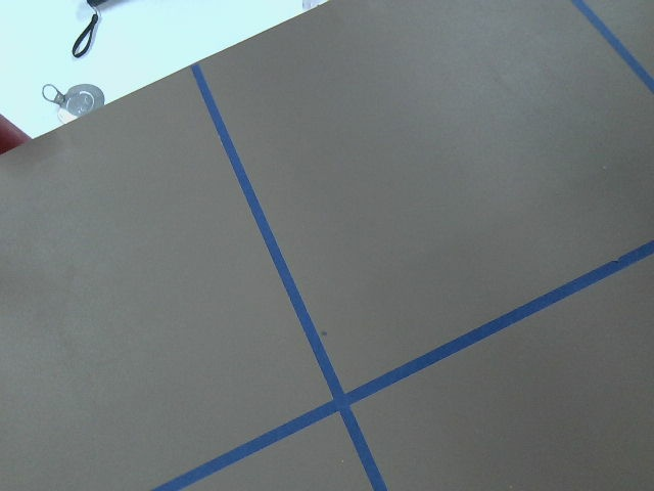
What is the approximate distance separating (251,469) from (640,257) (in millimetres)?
383

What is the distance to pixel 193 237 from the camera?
1.553ft

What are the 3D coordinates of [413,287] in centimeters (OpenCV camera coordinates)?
(7.8, 3.7, 43.1)

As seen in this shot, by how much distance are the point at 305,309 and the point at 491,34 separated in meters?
0.35

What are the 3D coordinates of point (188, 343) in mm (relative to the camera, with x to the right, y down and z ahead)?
(-128, 89, 439)

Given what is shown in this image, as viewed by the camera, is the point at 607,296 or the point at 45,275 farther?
the point at 45,275

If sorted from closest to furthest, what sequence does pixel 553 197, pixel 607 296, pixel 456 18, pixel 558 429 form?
1. pixel 558 429
2. pixel 607 296
3. pixel 553 197
4. pixel 456 18

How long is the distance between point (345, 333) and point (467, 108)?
259mm

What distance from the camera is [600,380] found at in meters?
0.39

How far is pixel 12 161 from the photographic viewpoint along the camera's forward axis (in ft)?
1.74

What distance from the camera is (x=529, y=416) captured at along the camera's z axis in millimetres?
386

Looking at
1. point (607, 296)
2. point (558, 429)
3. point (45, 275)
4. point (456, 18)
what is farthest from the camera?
point (456, 18)

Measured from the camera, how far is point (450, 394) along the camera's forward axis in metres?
0.40

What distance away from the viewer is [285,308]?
439 millimetres

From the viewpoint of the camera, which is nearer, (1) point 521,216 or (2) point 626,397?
(2) point 626,397

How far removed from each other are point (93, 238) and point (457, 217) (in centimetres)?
36.5

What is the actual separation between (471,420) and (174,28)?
659mm

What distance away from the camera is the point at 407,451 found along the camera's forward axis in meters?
0.39

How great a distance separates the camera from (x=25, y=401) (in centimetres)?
44.0

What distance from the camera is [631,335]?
0.40 metres

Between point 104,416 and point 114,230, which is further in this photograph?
point 114,230

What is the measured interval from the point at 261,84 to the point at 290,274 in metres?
0.22

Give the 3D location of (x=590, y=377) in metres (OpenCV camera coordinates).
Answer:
(0.217, 0.108, 0.390)
